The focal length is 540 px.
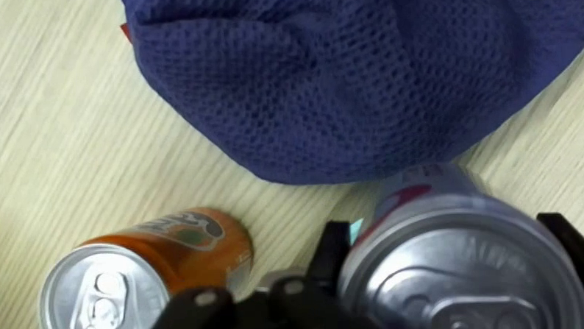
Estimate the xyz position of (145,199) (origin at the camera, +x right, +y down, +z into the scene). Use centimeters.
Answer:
(-8.6, 2.1, 32.6)

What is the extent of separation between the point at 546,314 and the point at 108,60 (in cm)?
28.1

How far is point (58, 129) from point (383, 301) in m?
0.266

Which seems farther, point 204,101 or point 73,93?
point 73,93

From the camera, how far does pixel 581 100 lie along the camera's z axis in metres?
0.277

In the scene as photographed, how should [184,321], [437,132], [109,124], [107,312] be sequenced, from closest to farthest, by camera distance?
[184,321] < [107,312] < [437,132] < [109,124]

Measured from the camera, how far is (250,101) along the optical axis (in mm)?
243

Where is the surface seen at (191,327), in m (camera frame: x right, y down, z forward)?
(-0.020, 0.032, 0.107)

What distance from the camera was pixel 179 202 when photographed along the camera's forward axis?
32.2 cm

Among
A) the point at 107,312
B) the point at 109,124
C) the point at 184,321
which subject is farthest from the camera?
the point at 109,124

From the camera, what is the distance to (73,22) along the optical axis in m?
0.333

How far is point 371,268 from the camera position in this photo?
0.132 metres

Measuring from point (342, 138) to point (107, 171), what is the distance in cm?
16.2

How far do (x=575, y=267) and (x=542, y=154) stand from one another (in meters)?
0.160

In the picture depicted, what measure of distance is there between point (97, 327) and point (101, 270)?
0.071ft

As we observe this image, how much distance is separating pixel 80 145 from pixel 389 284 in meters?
0.255

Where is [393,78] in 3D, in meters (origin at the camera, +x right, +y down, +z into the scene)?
(0.041, -0.034, 0.214)

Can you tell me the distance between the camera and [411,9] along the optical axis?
224mm

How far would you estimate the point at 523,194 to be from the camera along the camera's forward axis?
0.283 m

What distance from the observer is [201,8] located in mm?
248

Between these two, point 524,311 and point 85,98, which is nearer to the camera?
point 524,311

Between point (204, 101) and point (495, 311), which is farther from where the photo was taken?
point (204, 101)

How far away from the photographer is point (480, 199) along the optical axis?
0.132 meters
